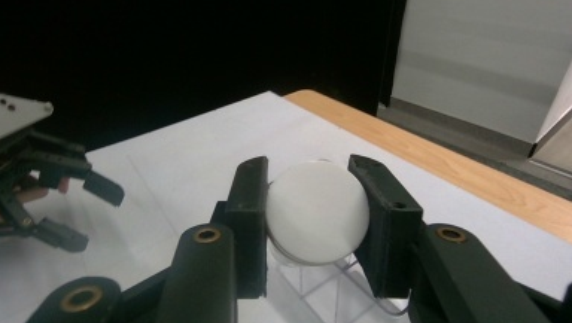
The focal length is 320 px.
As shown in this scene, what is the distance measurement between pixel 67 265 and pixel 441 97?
1869mm

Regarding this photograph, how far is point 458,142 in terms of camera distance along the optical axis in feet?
5.46

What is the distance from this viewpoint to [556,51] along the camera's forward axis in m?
1.31

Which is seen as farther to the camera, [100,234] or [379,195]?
[100,234]

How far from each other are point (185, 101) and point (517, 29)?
4.611 ft

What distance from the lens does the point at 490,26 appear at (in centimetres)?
146.5

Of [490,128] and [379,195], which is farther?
[490,128]

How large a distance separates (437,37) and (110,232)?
180.0 cm

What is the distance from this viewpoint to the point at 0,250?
33.9 centimetres

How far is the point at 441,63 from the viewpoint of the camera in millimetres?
1714

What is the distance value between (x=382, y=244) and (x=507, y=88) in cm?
177.3

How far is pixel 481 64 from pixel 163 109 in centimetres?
145.8

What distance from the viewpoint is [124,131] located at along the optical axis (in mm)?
940

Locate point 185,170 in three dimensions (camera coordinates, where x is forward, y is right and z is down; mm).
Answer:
(449, -140, 12)

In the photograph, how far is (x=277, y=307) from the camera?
0.28m

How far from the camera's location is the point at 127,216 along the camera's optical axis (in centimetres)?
37.7

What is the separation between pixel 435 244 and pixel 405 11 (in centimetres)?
199.6

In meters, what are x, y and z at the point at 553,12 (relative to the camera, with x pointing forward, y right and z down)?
(1.280, 1.039, -0.580)

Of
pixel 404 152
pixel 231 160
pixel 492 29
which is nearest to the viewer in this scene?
pixel 231 160

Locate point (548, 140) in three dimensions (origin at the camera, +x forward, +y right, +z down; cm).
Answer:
(156.0, 125.4, -10.0)

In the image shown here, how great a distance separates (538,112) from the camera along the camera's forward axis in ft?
4.70

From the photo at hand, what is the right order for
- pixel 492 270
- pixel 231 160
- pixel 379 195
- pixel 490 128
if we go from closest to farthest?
pixel 492 270
pixel 379 195
pixel 231 160
pixel 490 128

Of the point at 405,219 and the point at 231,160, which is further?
the point at 231,160
